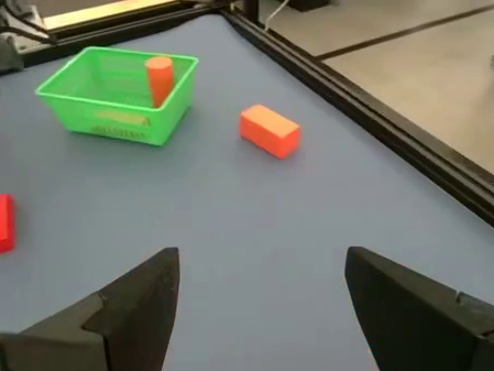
With sorted(objs, key=lambda o: o.x), would the salmon peg @ x=160, y=80 appear after or before a detection at the image's centre column? Format: JSON
Answer:
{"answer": "before"}
If the robot shifts sideways to the camera's right, does it go toward or away from the green tray @ x=119, y=90? Format: JSON
Answer:
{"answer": "away from"}
Would a small pan to the left move the salmon peg @ x=160, y=80 closer to the edge of the picture? Format: JSON
Answer:
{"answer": "no"}
